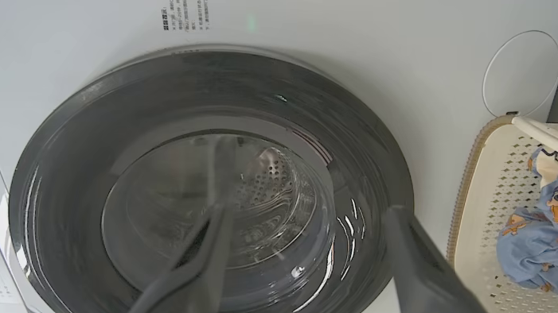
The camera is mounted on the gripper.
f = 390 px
Prompt: Let me know the depth of the spot at pixel (x=391, y=180).
Response: roughly 453 millimeters

Prompt: Let me know the depth of the spot at pixel (x=468, y=169).
Response: roughly 488 millimeters

Prompt: Let me know the depth of the spot at pixel (x=332, y=66).
Response: roughly 422 millimeters

Prompt: Let me know the depth of the spot at pixel (x=98, y=266).
Response: roughly 490 millimeters

